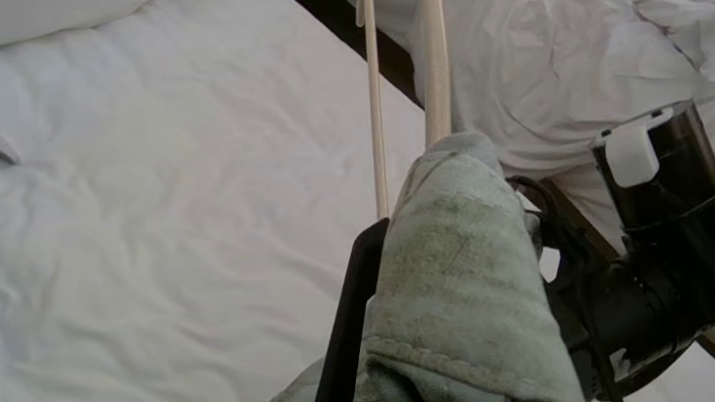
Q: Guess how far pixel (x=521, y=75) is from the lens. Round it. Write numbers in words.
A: forty-six inches
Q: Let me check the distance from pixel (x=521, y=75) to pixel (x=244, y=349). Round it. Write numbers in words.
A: thirty-three inches
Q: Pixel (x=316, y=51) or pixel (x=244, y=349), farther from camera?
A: pixel (x=316, y=51)
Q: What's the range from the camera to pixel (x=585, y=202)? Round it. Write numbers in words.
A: forty-six inches
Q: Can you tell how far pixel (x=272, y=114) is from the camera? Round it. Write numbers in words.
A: thirty-one inches
